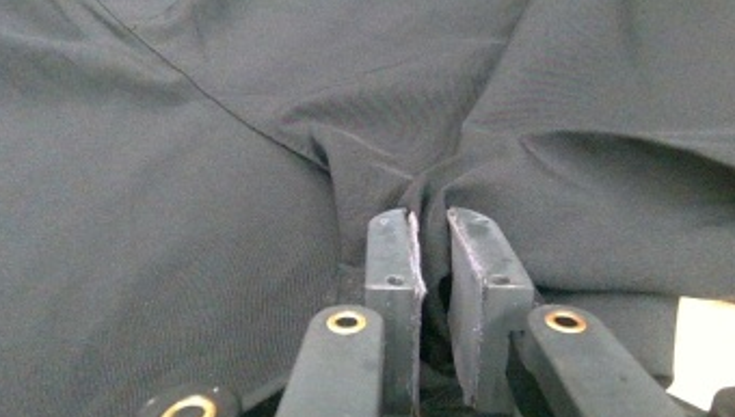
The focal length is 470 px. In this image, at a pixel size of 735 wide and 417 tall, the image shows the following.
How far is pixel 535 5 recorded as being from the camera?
0.588 ft

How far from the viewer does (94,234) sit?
139 mm

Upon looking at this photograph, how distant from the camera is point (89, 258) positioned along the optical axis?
135mm

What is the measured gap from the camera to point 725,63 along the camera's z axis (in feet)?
0.547

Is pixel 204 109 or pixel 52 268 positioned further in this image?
pixel 204 109

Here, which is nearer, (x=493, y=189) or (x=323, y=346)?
(x=323, y=346)

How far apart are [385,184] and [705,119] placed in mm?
112

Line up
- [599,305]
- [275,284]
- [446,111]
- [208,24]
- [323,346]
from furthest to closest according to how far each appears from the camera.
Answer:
[208,24] → [446,111] → [275,284] → [599,305] → [323,346]

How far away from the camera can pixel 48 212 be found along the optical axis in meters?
0.145

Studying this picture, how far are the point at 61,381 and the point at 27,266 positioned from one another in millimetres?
38

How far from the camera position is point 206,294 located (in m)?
0.127

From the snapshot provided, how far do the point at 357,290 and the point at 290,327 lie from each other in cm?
2.8

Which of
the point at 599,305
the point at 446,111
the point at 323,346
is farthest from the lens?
the point at 446,111

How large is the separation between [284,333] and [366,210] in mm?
38

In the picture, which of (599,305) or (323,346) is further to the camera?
(599,305)

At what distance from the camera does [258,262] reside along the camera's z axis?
131 mm

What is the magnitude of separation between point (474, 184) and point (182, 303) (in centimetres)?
8.4

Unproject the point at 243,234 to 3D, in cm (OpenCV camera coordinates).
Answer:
(-3.6, 0.8, 13.6)

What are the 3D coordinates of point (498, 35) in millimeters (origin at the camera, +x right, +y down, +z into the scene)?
(51, -67, 182)

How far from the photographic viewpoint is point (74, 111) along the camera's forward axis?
16.6 centimetres

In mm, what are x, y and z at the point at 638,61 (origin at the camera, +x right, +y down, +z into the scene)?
(98, -53, 167)

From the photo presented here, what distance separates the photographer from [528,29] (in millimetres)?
171

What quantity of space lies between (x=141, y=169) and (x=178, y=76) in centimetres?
4.1
